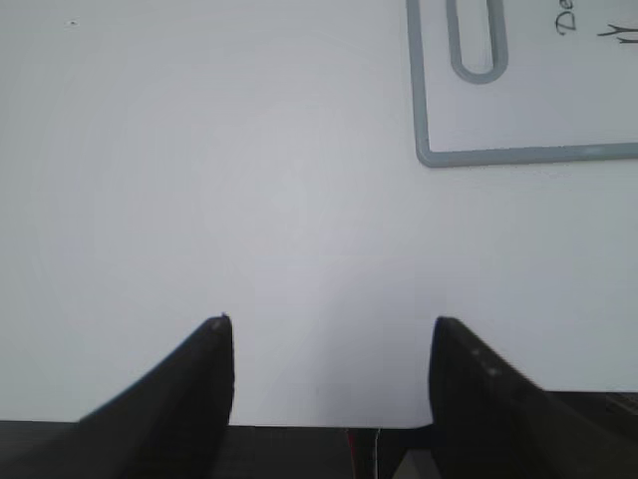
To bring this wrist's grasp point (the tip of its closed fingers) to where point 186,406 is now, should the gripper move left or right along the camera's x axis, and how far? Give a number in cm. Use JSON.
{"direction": "left", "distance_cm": 2.7}

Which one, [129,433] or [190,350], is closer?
[129,433]

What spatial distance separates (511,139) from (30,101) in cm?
34.9

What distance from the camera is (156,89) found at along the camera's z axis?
14.29 inches

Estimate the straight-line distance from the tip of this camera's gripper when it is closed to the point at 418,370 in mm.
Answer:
214

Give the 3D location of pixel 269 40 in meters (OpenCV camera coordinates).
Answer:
(-0.039, -0.137, 0.365)

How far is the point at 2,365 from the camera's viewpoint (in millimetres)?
328

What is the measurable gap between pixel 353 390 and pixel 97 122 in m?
0.263

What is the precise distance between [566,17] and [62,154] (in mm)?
374

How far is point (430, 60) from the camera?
35.1cm

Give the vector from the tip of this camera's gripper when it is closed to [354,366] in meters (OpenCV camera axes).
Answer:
(0.019, 0.060, 0.199)

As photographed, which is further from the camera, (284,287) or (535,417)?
(284,287)

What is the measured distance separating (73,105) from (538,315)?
1.176 feet

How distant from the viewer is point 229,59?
1.195 ft

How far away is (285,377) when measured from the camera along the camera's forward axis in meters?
0.320

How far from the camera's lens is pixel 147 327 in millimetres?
330

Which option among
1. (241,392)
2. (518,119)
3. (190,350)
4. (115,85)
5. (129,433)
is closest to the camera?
(129,433)

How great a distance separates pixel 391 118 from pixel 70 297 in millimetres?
255

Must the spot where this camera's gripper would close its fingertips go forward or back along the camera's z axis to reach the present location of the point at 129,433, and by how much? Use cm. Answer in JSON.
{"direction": "back", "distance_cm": 4.6}

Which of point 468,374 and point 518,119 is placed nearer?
point 468,374

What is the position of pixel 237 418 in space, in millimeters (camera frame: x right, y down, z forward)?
(-54, 124, 316)

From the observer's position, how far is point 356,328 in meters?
0.324

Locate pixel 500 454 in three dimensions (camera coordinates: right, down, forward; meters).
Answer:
(0.034, 0.043, 0.093)

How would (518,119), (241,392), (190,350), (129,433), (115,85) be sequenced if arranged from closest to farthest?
(129,433) < (190,350) < (241,392) < (518,119) < (115,85)

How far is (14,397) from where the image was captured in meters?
0.323

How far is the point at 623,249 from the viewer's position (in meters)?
0.325

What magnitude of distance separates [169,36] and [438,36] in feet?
0.650
